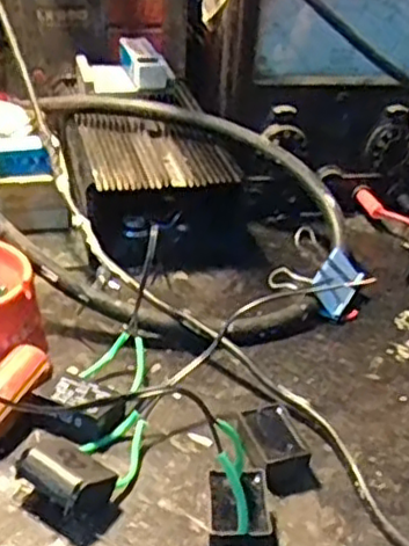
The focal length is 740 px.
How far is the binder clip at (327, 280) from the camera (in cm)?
46.6
